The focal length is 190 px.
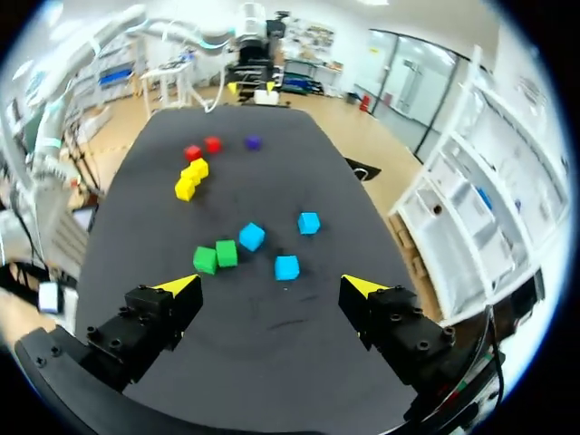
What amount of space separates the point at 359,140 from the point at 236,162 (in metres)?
2.60

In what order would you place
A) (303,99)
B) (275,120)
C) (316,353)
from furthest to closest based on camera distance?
(303,99)
(275,120)
(316,353)

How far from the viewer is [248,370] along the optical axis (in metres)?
0.19

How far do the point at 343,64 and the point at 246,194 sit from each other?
16.738ft

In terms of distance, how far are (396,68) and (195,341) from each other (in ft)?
16.22

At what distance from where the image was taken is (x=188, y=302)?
8.3 cm

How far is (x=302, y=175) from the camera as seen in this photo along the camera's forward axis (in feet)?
1.57

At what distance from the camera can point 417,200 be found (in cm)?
125.6

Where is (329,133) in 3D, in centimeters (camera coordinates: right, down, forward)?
(72.2, -105.5, 241.9)

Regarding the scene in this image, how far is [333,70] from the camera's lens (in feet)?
11.55

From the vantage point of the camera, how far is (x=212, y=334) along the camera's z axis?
0.720ft

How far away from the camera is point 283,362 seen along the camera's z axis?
21.0 cm

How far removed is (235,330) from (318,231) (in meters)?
0.24

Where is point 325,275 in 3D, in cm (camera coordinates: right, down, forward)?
(8.6, 11.3, 31.6)

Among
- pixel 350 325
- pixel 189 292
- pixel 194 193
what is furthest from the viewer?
pixel 194 193

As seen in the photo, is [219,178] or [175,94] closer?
[219,178]

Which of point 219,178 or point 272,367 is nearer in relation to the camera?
point 272,367

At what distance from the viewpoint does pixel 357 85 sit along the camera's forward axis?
3.95 metres

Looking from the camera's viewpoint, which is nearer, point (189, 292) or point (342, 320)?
point (189, 292)

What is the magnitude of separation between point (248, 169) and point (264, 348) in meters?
0.39

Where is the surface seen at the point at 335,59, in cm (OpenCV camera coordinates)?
(143.9, -369.4, 343.2)

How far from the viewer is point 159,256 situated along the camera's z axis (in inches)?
10.94

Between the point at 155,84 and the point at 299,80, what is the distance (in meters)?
3.09
